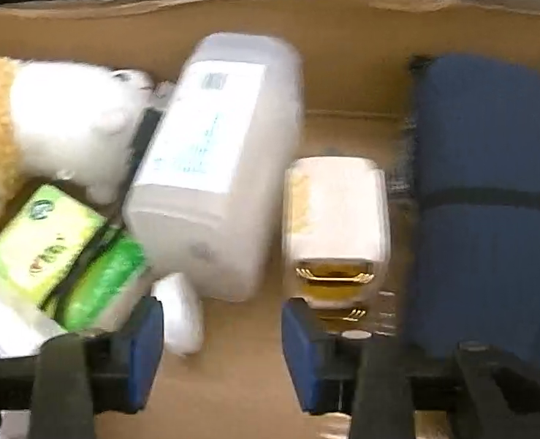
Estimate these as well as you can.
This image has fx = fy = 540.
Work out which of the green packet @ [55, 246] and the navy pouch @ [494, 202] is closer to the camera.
The navy pouch is closest.
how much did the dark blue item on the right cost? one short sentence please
i can't tell its price from the photo.
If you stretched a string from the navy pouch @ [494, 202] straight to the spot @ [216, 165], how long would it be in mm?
~94 mm
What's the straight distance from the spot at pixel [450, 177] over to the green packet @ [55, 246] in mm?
That's roughly 152 mm.
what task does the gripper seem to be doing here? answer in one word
picking
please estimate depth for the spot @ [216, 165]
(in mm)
Roughly 169 mm from the viewpoint.
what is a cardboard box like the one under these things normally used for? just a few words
storing or shipping things
